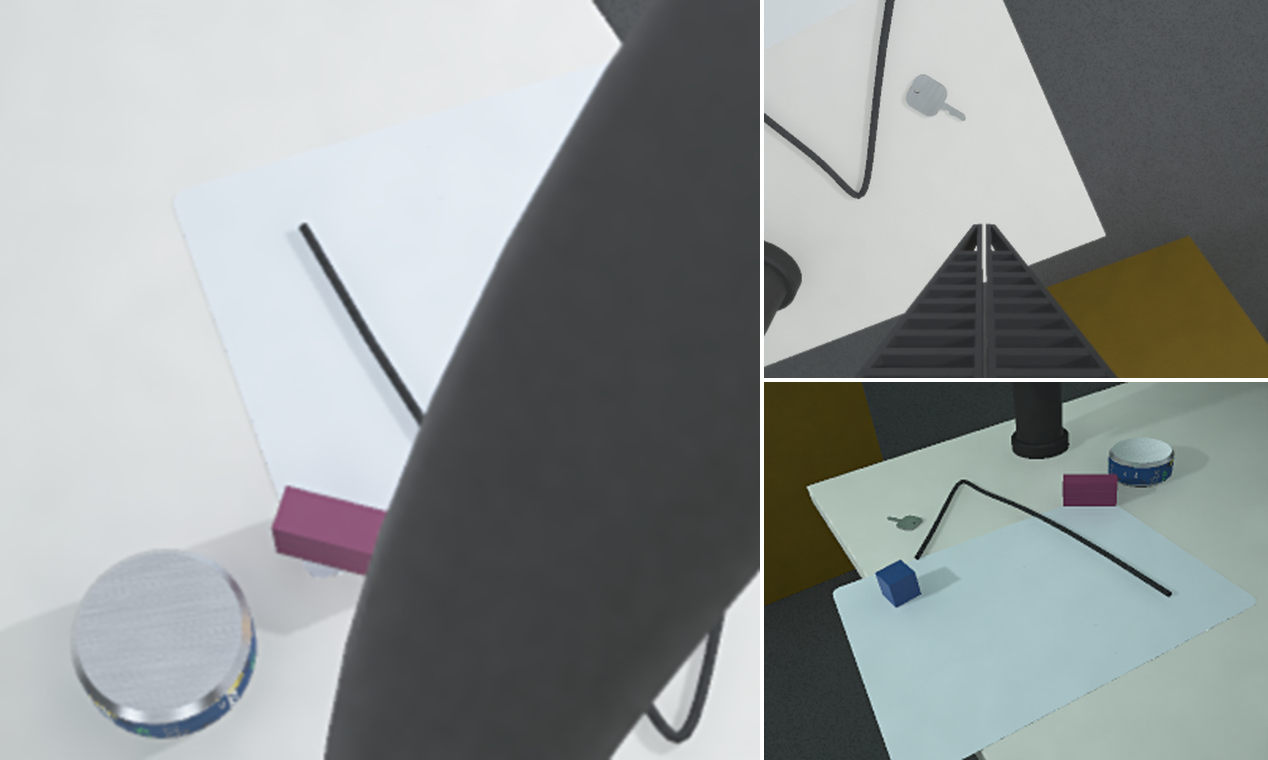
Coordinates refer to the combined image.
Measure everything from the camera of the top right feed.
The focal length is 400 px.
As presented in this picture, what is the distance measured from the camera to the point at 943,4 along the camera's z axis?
0.276 metres

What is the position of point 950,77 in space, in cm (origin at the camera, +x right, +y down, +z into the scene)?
(-5.1, -8.4, 30.2)

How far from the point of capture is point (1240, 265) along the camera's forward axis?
53.94 inches

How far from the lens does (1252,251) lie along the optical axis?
1341mm

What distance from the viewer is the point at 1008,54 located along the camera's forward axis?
0.299m

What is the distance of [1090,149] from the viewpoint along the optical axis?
1.090 metres

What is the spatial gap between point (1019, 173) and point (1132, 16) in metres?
0.724

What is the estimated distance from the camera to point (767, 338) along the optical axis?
17.21 inches

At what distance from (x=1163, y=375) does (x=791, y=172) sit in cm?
96.3

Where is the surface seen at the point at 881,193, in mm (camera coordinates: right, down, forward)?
(-123, 4, 349)

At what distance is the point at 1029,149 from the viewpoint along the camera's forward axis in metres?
0.341

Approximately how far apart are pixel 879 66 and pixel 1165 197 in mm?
1056

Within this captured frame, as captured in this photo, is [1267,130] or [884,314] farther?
[1267,130]

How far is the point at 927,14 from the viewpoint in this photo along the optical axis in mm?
278

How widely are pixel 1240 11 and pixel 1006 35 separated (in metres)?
0.866
